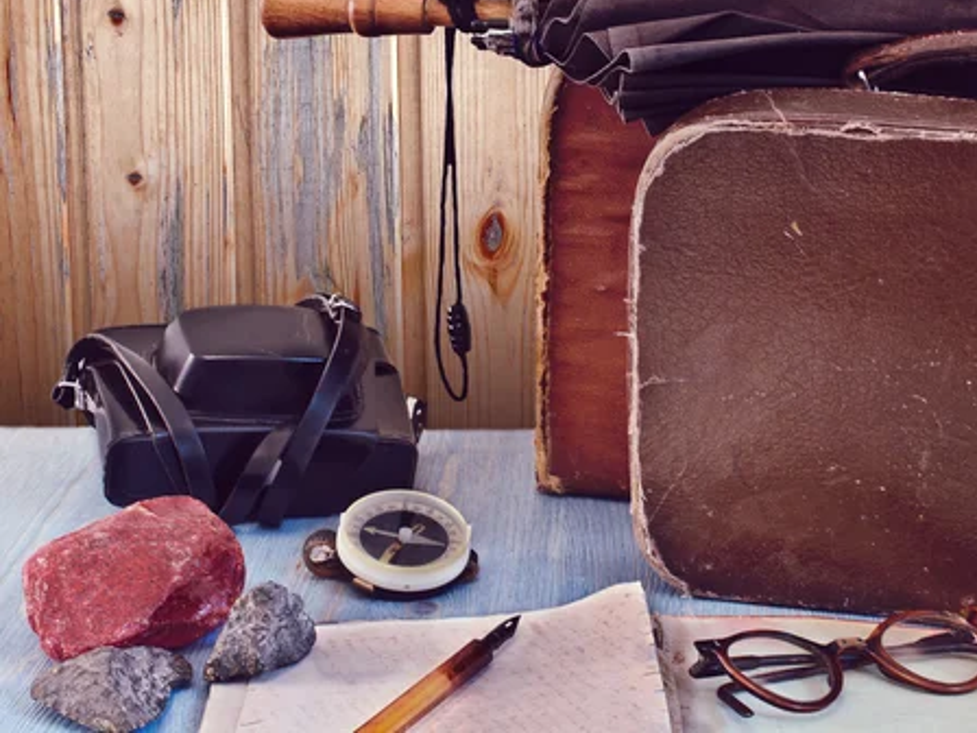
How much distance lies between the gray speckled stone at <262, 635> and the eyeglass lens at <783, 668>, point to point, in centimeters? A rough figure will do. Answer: Roughly 20 centimeters.
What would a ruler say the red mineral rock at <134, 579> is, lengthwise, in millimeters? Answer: It's about 88 millimeters long.
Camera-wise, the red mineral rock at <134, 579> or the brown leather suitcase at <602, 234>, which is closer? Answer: The red mineral rock.
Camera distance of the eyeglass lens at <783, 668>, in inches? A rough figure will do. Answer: Looks like 33 inches.
